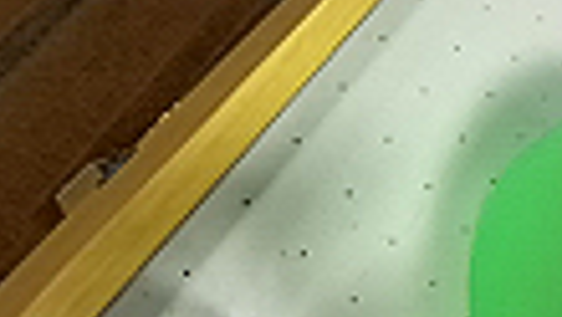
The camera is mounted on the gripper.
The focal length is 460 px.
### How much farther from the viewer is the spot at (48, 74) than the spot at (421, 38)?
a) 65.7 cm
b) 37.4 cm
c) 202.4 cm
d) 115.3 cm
a

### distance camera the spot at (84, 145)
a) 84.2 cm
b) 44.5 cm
a

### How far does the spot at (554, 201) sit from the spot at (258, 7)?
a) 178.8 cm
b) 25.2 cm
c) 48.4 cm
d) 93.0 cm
d

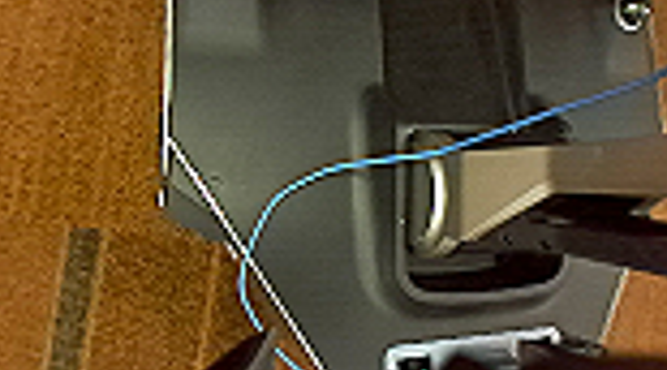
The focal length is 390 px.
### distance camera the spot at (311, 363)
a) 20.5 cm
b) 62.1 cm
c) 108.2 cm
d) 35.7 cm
b

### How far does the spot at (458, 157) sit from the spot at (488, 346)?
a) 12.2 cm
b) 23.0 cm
b

